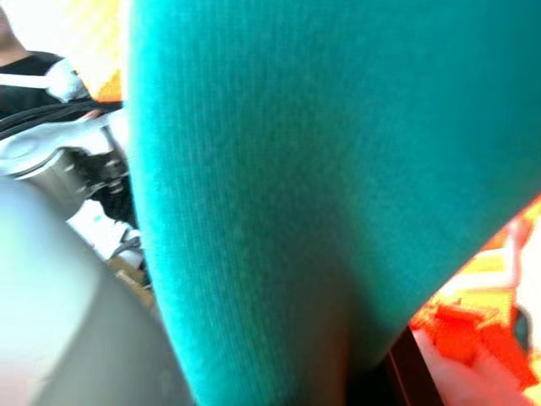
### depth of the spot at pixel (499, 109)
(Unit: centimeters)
Approximately 5.1 centimeters

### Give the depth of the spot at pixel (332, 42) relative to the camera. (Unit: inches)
Approximately 1.8 inches

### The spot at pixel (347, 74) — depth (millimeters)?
Approximately 47 millimeters

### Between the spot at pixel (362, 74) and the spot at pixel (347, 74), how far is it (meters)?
Approximately 0.002 meters

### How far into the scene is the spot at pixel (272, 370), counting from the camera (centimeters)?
Approximately 5.5 centimeters

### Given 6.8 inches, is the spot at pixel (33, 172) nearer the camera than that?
Nope

